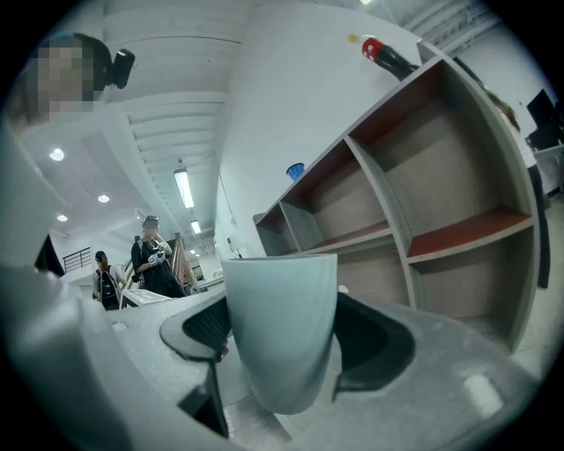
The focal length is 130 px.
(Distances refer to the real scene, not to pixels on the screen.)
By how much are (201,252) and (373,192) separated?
5.509 metres

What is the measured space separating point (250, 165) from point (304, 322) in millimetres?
1028

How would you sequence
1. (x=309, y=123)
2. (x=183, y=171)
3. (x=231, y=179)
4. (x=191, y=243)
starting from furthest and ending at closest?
(x=191, y=243) > (x=183, y=171) > (x=231, y=179) > (x=309, y=123)

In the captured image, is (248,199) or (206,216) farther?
(206,216)

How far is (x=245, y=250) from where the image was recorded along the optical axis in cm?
156.1

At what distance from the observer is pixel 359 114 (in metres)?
0.282

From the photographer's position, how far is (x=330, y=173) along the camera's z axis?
0.407 meters

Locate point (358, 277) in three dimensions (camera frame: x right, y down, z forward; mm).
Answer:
(270, 187, 425)

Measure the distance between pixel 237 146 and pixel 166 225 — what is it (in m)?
3.453

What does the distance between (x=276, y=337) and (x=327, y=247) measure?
32.0cm

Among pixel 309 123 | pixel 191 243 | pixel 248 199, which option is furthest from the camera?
pixel 191 243

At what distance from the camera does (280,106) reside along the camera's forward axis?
51.9 cm

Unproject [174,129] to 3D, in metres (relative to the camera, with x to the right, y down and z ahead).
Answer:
(-1.388, -1.235, 1.205)

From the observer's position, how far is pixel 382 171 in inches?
10.78

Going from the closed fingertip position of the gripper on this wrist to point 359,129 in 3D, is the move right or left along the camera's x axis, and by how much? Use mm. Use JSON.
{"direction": "right", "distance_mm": 162}

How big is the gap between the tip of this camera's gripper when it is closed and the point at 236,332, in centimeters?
4.6

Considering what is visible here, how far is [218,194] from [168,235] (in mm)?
3124

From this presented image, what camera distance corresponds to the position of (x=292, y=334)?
0.062 meters

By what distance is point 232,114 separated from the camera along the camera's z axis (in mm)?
997

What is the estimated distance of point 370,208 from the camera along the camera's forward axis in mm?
346

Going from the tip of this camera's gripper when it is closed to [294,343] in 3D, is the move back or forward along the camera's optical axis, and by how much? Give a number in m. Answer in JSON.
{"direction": "back", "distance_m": 0.046}

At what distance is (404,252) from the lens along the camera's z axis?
194 millimetres

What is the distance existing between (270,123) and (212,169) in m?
1.964

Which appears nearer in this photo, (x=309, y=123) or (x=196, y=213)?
(x=309, y=123)

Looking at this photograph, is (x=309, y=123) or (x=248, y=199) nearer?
(x=309, y=123)

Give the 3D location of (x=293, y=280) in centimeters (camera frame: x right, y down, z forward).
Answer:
(0.5, 2.6, 6.2)

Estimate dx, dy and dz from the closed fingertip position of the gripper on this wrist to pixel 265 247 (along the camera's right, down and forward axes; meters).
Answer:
(-0.089, 0.064, 0.618)
